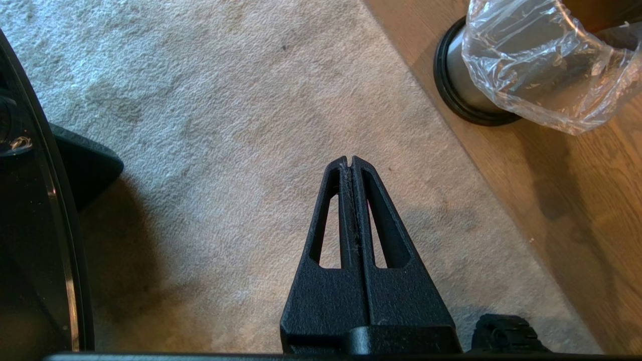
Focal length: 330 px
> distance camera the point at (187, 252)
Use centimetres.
Roughly 65.1 cm
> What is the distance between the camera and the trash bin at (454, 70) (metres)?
Roughly 0.628 m
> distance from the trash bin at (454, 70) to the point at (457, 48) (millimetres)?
Roughly 42 mm
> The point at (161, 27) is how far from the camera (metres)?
Roughly 0.656 m
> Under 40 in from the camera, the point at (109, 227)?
Yes
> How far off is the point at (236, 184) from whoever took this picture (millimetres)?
Roughly 654 mm
